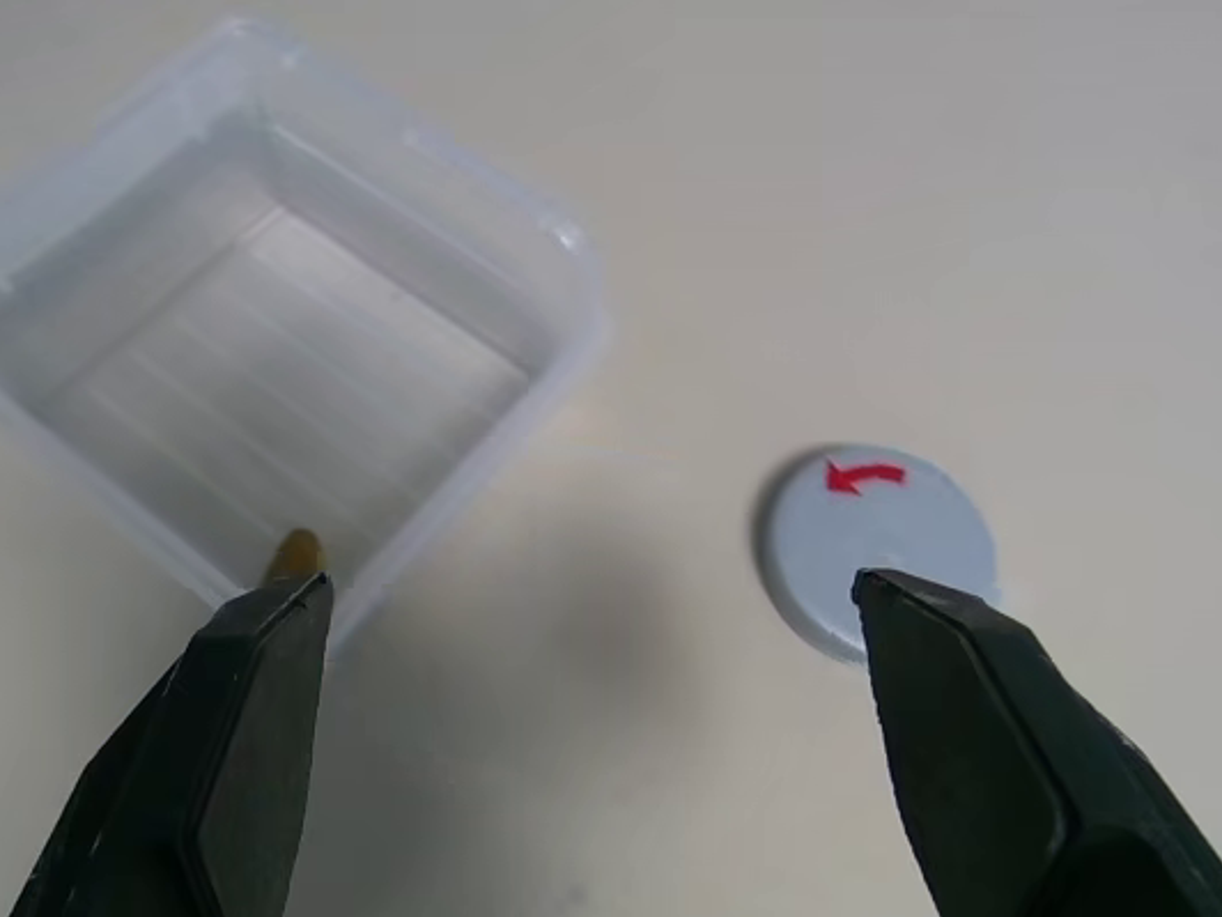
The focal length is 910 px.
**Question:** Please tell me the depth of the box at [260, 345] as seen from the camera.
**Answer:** approximately 21.7 cm

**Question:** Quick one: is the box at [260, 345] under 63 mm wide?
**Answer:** no

